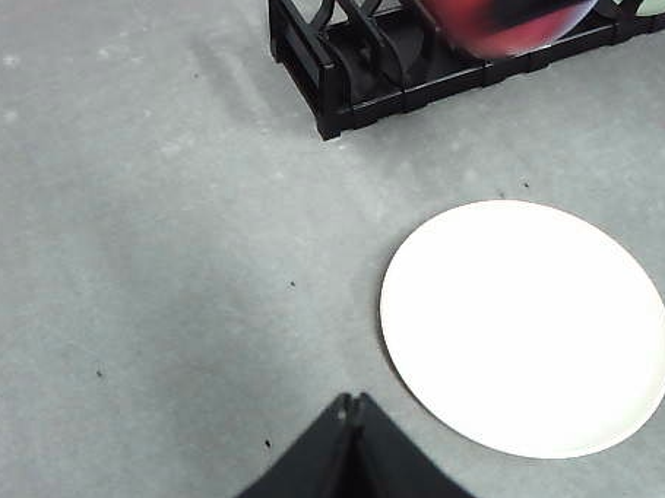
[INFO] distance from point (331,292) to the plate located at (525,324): 14.3 cm
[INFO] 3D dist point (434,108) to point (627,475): 34.5 cm
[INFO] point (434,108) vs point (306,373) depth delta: 14.9 cm
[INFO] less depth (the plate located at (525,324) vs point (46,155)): the plate located at (525,324)
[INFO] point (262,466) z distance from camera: 41.8 cm
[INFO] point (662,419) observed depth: 44.0 cm
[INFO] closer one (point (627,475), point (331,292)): point (627,475)
